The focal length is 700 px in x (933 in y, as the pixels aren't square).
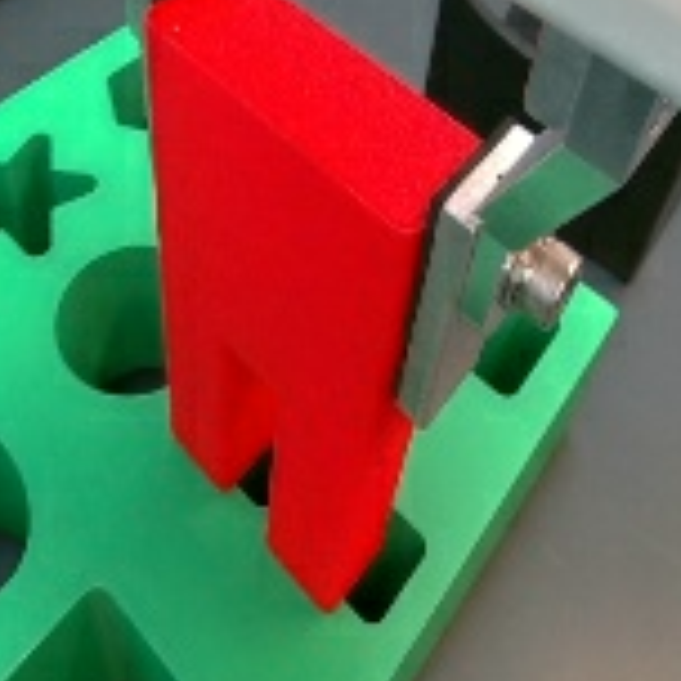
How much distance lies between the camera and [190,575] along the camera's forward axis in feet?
0.605

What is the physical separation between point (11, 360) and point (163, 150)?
10.5 cm

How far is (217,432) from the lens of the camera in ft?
0.599

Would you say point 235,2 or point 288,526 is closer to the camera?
point 235,2

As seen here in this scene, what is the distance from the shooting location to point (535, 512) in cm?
26.9

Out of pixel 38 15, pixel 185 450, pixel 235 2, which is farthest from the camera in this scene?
pixel 38 15

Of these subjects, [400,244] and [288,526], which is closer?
[400,244]

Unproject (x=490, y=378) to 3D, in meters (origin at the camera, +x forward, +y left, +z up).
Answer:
(0.275, -0.056, -0.011)

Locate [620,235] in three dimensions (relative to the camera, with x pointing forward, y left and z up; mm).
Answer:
(337, -126, 35)

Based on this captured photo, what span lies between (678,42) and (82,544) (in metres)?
0.166

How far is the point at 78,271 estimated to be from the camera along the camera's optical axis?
0.238 meters

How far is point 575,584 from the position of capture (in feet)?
0.837

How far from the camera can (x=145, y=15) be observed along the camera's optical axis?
134mm

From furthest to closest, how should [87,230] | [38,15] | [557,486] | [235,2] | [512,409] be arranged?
[38,15] → [557,486] → [87,230] → [512,409] → [235,2]

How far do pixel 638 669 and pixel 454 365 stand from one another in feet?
0.518

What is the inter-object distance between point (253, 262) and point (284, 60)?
2.9 cm

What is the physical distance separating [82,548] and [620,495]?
7.88 inches

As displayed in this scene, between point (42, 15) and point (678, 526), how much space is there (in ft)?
1.291

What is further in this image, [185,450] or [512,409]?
[512,409]

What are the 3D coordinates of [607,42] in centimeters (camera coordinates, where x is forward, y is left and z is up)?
(7.3, -2.6, 2.2)

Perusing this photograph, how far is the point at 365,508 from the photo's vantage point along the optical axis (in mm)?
160

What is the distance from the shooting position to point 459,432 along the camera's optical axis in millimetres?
222

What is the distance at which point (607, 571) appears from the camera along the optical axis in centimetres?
26.0
